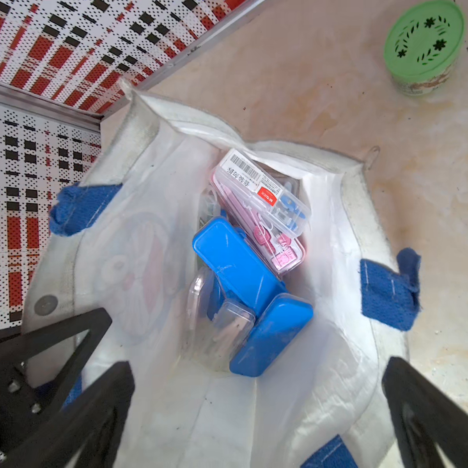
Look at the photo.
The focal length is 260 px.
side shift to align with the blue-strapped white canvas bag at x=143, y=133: left: 0.082 metres
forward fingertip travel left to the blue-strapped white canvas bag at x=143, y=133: 0.141 metres
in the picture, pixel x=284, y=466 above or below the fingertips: below
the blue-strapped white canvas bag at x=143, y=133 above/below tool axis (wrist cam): up: 0.061 metres
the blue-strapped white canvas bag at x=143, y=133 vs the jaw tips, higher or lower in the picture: higher
